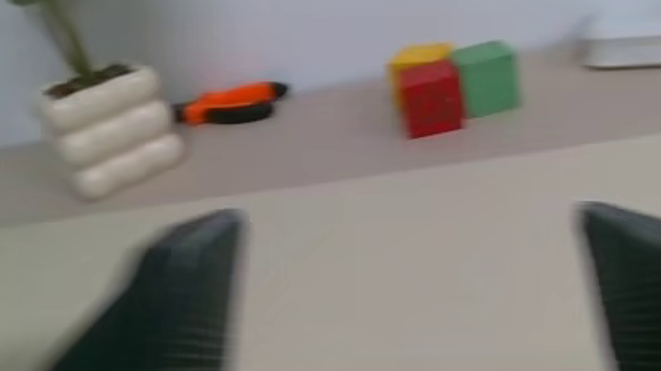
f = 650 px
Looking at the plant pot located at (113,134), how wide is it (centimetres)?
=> About 8.7 centimeters.
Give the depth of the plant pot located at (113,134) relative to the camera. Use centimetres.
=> Somewhere near 47.1 centimeters.
